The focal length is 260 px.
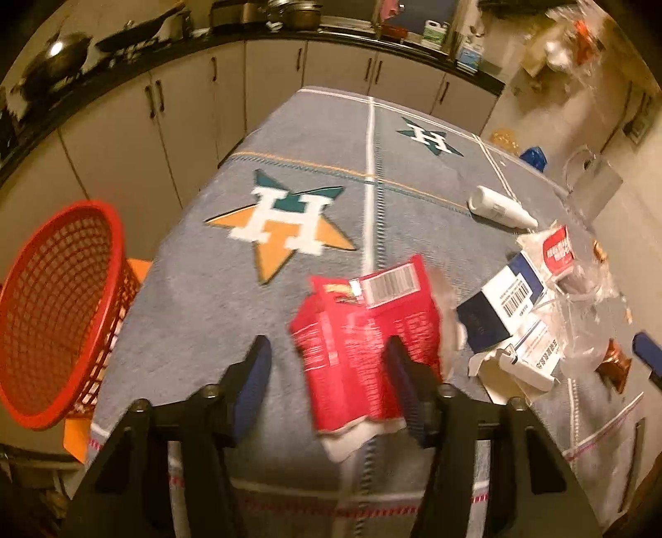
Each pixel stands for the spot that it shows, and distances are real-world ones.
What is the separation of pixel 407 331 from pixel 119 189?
2.971 feet

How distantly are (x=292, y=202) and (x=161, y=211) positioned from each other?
97.3 cm

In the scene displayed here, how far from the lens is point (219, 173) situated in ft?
0.626

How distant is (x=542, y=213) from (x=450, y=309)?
32.9 centimetres

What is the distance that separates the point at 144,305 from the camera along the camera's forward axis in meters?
0.119

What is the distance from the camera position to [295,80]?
1095 millimetres

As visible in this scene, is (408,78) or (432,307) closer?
(432,307)

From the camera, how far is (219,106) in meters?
0.992

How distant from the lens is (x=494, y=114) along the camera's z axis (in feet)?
3.183

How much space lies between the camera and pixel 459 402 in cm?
6.7

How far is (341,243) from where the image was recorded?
168 mm

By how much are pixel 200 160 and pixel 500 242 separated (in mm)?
1261

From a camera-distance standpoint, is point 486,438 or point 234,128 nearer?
point 486,438

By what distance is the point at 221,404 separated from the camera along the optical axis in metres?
0.071

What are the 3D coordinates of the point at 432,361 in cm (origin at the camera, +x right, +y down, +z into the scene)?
(4.9, 4.1, 10.8)

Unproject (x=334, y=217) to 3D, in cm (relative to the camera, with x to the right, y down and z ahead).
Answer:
(0.4, -4.2, 18.1)

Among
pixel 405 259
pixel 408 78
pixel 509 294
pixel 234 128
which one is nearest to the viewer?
pixel 509 294

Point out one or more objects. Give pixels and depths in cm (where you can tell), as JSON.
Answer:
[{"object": "orange stool", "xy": [137, 265]}, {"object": "red snack packet", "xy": [364, 323], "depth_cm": 12.8}, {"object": "grey star-print tablecloth", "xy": [186, 315], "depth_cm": 12.3}, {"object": "red mesh basket", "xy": [54, 311]}]
